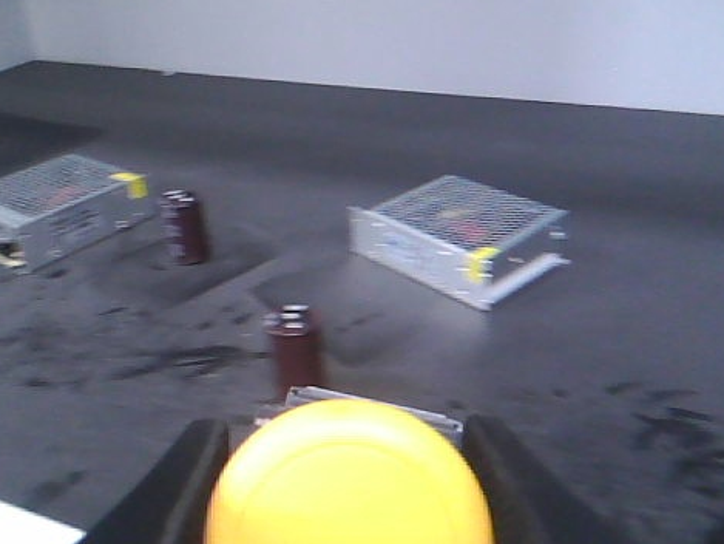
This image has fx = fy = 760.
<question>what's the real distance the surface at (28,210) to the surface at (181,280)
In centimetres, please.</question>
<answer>13.4 cm</answer>
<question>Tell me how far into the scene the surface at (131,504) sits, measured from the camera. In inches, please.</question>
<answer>3.5 in</answer>
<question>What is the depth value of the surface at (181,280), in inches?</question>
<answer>22.3 in</answer>
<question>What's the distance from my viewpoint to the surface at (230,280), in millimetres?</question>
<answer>564 mm</answer>
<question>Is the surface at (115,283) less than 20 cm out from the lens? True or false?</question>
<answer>False</answer>
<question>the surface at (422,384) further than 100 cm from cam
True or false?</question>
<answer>False</answer>
